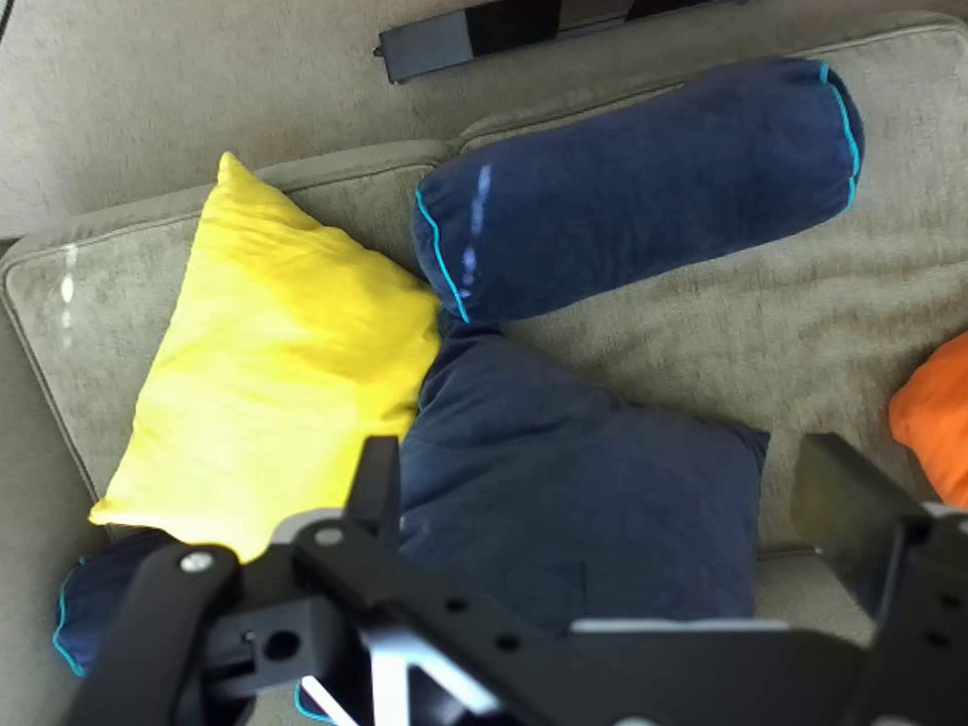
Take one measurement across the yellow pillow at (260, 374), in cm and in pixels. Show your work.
Actual span ~ 28.8 cm
Edges: (162, 338), (407, 428)
Span in the image = sqrt((407 - 162)**2 + (428 - 338)**2) = 261 px
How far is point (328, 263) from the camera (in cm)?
75.6
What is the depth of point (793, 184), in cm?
65.8
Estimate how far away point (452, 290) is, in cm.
71.8
